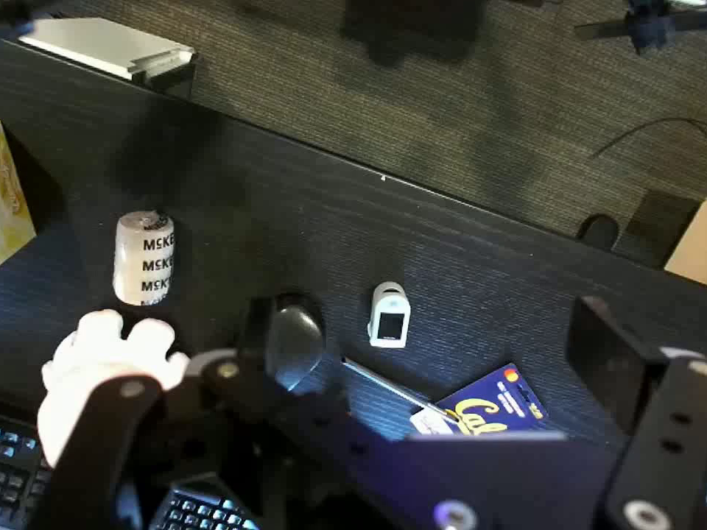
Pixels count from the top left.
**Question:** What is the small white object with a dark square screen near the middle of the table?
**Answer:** A fingertip pulse oximeter

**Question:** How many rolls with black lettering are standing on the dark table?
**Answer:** There is one roll with black lettering on the table.

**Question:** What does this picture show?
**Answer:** A robot's wrist camera looks down past dark gripper parts at a black table holding a few small items, with a carpeted floor beyond.

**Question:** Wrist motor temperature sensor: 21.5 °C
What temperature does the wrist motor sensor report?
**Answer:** 21.5 °C

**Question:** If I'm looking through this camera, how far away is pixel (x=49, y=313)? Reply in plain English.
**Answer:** It's roughly 55.0 cm from the lens.

